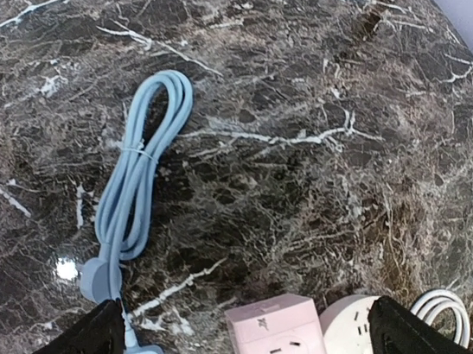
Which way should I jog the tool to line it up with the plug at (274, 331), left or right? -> Right.
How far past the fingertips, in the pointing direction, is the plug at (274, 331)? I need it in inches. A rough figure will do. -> 2 inches.
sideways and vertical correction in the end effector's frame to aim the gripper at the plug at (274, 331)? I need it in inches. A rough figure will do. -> Right by 1 inch; down by 3 inches.
